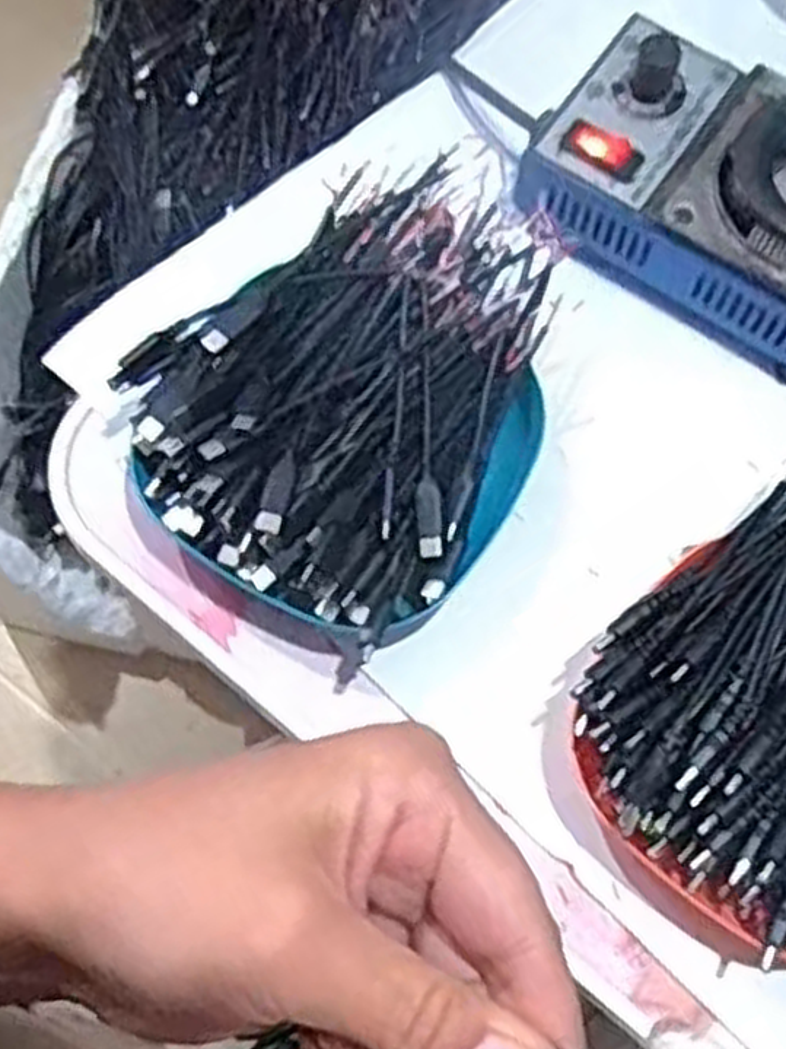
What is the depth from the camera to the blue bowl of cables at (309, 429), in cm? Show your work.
Edges: (183, 547), (558, 248)
Physical span across the line of sight ≈ 18.1 cm
Apparent span = sqrt((558 - 183)^2 + (547 - 248)^2) = 480 px
Focal length ≈ 1140 px
Distance from the camera = focal length * physical span / apparent span = 1140 * 18.1 / 480 = 43.0 cm
